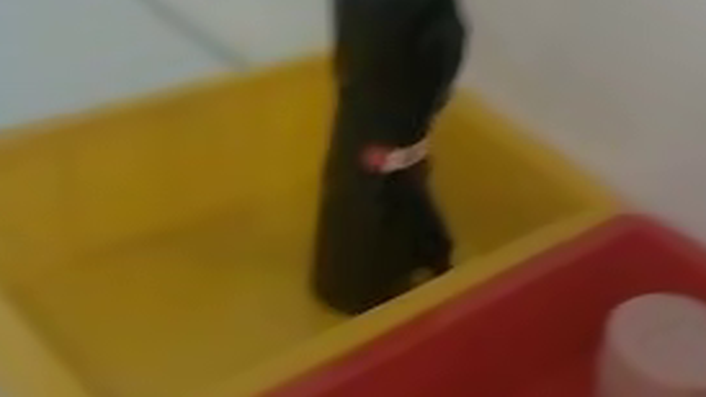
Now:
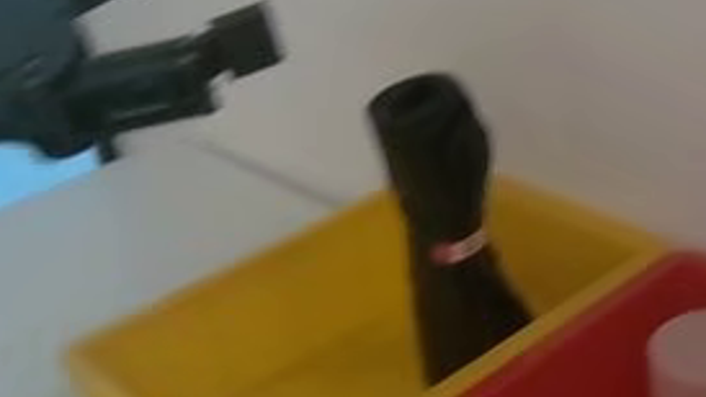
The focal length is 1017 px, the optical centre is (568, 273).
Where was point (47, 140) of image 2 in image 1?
out of view
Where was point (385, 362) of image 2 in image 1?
[266, 258]
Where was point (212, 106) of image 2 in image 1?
out of view
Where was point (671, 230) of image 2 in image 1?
[627, 187]
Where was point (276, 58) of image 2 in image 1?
out of view
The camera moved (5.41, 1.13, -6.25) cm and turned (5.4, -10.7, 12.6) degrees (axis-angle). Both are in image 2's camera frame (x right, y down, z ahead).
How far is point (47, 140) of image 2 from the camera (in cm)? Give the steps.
Same point in image 1: out of view, so can't triangulate
Depth by eye ≈ 28.9 cm
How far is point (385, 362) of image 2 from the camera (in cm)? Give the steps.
Same point in image 1: (266, 258)
Lens distortion: small
Corrected for the turn = (266, 258) rotated by (-5.4, 10.7, -12.6) degrees = (476, 396)
Disparity in x = 476 - 385 = 91 px
Pixels from centre = 476 - 568 = -92 px
Depth = (focal length · move right - pixels from centre · move ahead) / disparity = (1017 · 5.41 - (-92) · (-6.25)) / 91 = (5501.97 - 575) / 91 = 4926.97 / 91 = 54.1 cm
